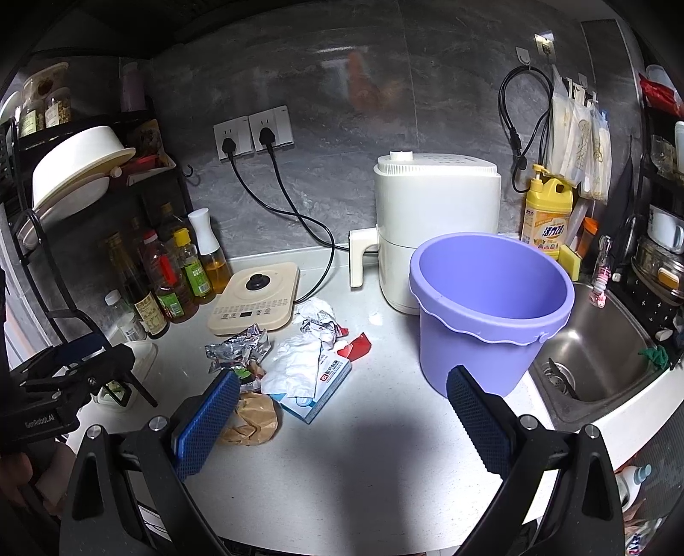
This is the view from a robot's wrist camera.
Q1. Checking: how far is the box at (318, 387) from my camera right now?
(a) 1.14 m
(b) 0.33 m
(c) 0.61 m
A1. b

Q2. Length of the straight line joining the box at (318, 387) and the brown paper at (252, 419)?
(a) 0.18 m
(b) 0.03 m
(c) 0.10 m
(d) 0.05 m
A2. c

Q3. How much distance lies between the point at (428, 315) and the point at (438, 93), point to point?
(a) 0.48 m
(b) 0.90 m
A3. a

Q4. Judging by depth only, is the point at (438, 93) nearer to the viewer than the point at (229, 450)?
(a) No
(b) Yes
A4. a

